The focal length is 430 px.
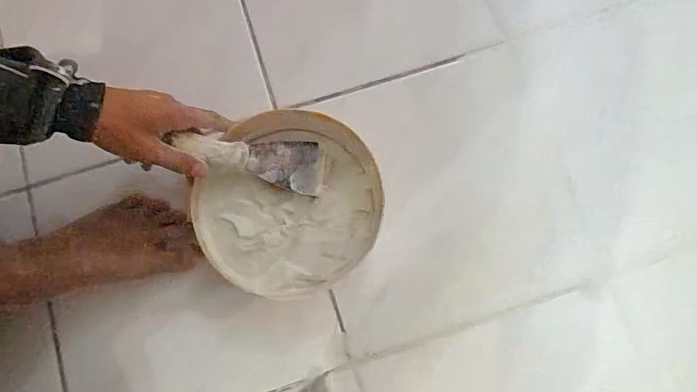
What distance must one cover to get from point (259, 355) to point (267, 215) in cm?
15.3

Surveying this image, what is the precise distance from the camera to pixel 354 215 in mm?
496

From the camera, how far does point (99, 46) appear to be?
58.1cm

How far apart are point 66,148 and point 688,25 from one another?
71.6 cm

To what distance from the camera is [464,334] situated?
0.470 meters

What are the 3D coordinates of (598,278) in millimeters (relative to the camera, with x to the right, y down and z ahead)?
(275, 91, 478)

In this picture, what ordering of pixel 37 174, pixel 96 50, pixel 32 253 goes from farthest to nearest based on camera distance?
pixel 96 50 > pixel 37 174 > pixel 32 253

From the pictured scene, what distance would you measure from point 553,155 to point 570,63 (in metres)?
0.111

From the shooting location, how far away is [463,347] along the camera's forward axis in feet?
1.535

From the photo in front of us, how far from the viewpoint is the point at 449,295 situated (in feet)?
1.586

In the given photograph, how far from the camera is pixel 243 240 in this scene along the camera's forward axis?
47.3 centimetres

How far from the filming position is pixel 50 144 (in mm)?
485

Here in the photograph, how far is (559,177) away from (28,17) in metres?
0.705

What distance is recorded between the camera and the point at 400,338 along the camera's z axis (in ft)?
1.550

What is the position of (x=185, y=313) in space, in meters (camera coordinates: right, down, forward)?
(-0.180, 0.130, 0.481)

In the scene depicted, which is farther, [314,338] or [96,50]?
[96,50]

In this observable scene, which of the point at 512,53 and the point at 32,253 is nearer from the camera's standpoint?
the point at 32,253

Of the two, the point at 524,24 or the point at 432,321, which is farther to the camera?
the point at 524,24

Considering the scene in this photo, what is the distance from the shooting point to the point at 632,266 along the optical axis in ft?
1.571

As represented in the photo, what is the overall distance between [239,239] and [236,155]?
91 millimetres

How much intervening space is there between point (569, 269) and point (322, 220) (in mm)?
281

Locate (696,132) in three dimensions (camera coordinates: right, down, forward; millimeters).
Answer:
(395, -71, 492)

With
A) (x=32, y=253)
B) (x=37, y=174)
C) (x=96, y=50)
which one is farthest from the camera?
(x=96, y=50)
